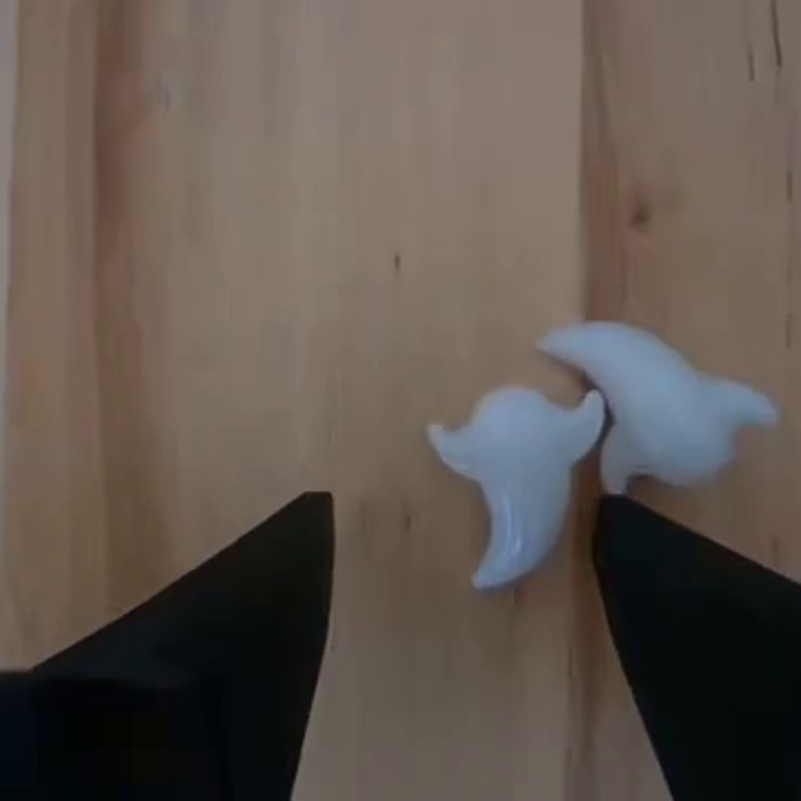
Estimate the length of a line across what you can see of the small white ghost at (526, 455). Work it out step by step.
Actual span ≈ 2.5 cm
Edges: (506, 388), (554, 543)
Span in the image = √((554 - 506)² + (543 - 388)²) = 162 px
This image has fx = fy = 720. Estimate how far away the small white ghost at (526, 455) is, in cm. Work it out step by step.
Distance = focal length × actual span / span in the image = 720 × 2.5 / 162 = 11.1 cm
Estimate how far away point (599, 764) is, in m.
0.115
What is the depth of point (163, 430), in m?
0.116
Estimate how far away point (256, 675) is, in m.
0.068
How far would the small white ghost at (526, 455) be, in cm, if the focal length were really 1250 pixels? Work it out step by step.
Distance = focal length × actual span / span in the image = 1250 × 2.5 / 162 = 19.3 cm
